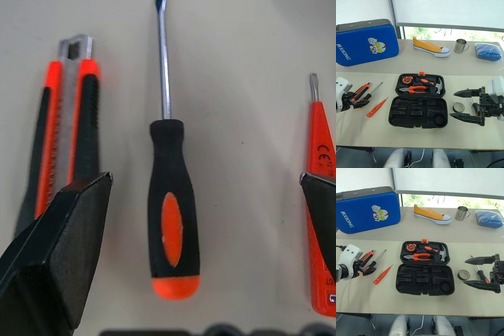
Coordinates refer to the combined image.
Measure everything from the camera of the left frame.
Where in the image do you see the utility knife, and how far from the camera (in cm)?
(68,131), 15.1 cm

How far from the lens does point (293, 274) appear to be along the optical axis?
0.414 feet

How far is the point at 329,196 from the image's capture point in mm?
82

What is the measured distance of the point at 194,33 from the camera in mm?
164

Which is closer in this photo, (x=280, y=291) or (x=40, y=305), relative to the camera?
(x=40, y=305)

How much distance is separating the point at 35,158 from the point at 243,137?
104mm

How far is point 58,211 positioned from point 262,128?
4.36 inches

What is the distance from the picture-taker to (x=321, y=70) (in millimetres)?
148

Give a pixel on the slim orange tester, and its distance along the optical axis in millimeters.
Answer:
[322, 151], 133 millimeters

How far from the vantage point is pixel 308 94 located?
0.480 feet

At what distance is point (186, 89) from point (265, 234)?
3.35 inches

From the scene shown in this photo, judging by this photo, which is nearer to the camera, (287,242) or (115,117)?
(287,242)

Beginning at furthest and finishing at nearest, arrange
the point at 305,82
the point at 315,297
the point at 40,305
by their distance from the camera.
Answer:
the point at 305,82 > the point at 315,297 > the point at 40,305

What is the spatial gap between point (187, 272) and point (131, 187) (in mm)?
50

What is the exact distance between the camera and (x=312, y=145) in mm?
136

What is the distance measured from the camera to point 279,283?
12.6cm

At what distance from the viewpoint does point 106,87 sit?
0.531 ft

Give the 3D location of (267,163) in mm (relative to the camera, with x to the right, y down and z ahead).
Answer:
(49, -2, 141)

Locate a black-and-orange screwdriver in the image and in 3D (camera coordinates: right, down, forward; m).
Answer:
(167,203), at (0.000, 0.015, 0.124)

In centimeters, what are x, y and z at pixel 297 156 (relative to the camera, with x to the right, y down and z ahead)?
(6.4, -0.6, 13.9)
